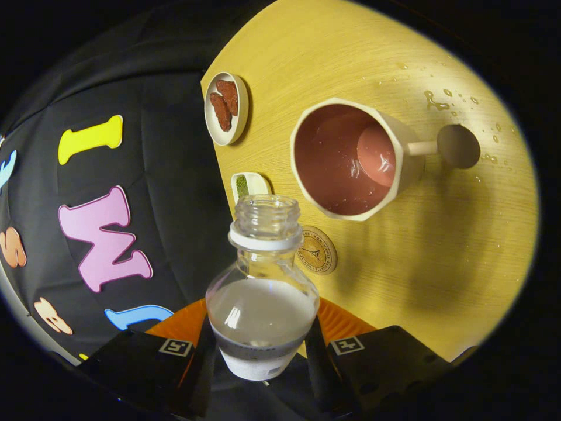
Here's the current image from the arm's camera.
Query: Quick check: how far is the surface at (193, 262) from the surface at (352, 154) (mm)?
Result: My estimate is 591 millimetres.
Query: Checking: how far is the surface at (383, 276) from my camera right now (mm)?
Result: Looks like 215 millimetres.
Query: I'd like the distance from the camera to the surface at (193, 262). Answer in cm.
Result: It's roughly 56.7 centimetres from the lens.
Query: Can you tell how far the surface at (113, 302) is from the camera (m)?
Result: 0.389 metres, roughly.
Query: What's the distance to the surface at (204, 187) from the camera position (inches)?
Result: About 24.0 inches from the camera.
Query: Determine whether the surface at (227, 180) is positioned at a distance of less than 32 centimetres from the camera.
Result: no
